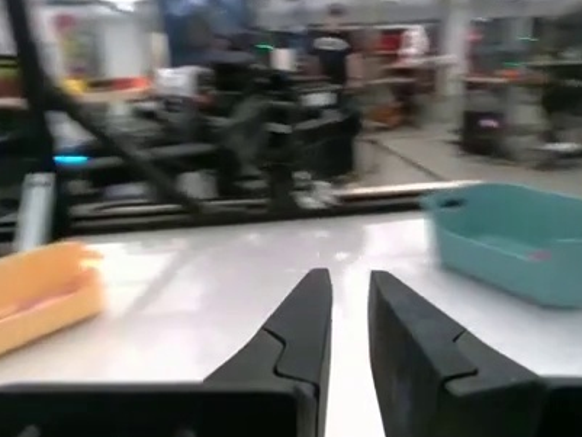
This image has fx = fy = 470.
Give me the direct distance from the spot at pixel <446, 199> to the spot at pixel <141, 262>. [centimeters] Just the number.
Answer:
43.7
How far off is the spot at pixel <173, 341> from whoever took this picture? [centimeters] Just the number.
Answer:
48.7
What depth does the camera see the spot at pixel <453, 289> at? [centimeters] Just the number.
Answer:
55.7
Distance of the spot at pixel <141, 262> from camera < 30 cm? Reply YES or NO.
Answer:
NO.
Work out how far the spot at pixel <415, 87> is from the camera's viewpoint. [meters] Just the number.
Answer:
4.373
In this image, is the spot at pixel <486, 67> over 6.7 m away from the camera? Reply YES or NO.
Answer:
NO.
